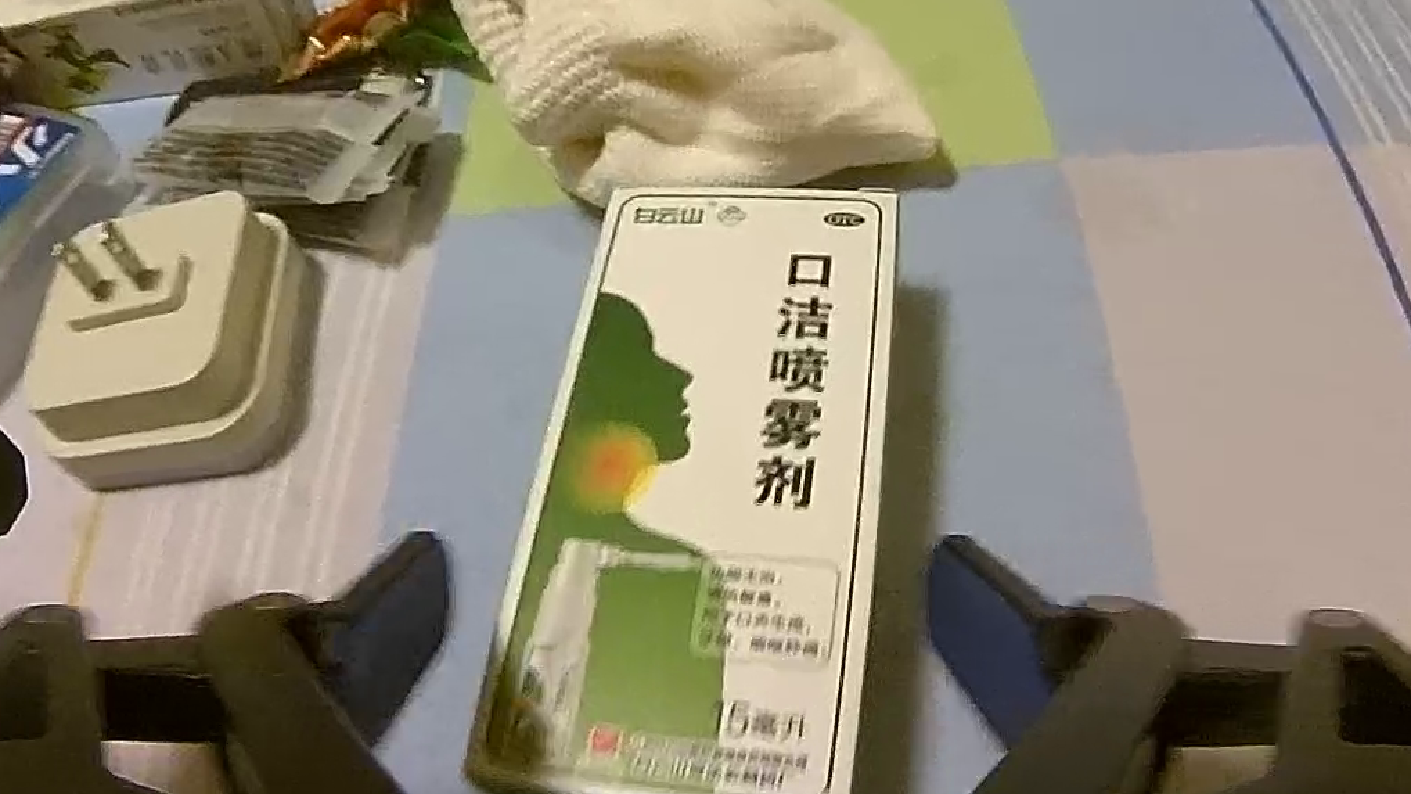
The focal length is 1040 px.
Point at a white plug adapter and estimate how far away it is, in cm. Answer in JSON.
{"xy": [176, 312], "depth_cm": 20.4}
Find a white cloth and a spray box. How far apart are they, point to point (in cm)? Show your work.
White cloth: at (637, 56), depth ≈ 21.1 cm
Spray box: at (676, 663), depth ≈ 14.3 cm
Gap in the image plane ≈ 10.3 cm
Depth gap = 21.1 - 14.3 = 6.8 cm
Total distance = √(gap in the image plane² + depth gap²) = √(10.3² + 6.8²) = 12.3 cm
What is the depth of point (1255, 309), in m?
0.200
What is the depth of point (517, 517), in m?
0.197
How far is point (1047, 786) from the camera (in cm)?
6.5
